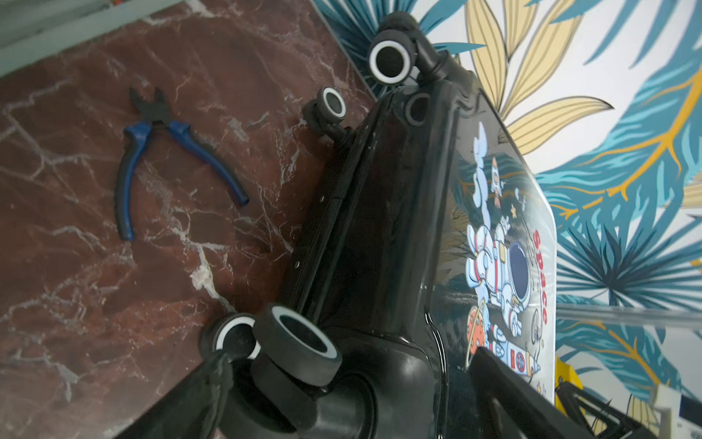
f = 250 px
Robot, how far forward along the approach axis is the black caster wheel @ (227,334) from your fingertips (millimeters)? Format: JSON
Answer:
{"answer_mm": 109}
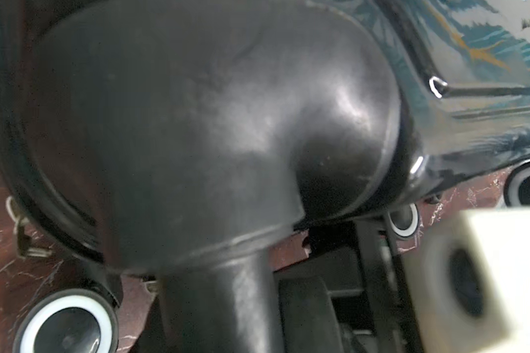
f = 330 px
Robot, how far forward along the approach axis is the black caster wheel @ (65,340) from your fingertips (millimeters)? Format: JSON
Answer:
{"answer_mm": 60}
